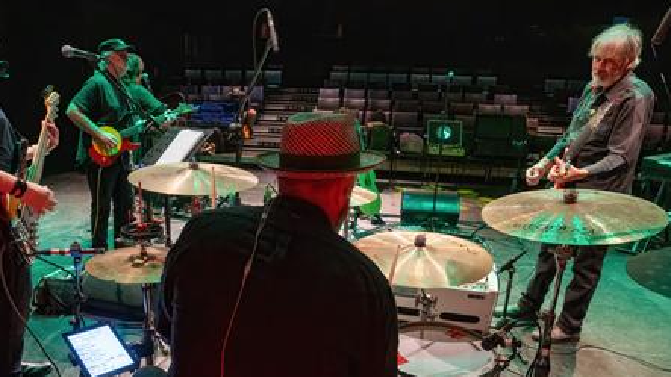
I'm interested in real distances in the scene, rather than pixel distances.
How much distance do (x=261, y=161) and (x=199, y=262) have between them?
1.63ft

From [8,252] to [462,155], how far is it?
23.1 ft

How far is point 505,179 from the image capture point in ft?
28.9

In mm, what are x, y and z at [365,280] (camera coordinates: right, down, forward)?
(74, 231, 1201)

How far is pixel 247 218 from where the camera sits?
4.25 ft

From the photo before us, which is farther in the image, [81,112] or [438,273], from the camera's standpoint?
[81,112]

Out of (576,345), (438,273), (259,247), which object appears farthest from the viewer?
(576,345)

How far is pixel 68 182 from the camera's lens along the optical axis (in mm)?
7733

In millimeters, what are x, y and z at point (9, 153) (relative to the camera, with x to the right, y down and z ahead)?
(-1652, -176, 2378)

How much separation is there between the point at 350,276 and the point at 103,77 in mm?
3895

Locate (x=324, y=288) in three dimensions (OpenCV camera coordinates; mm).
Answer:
(-27, 241, 1156)

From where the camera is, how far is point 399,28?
1443 cm

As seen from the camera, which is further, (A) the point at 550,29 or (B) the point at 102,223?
(A) the point at 550,29

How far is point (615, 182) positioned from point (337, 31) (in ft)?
40.9

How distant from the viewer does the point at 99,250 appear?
8.67 feet

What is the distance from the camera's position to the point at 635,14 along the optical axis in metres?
12.0

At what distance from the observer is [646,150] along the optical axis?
25.8 ft

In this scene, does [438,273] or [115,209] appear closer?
[438,273]

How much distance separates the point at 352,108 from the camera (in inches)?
382

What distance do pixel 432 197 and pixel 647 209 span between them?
8.42 ft

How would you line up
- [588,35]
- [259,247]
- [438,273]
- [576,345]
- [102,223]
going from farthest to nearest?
[588,35] → [102,223] → [576,345] → [438,273] → [259,247]

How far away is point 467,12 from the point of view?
1378cm

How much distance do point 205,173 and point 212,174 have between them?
50mm
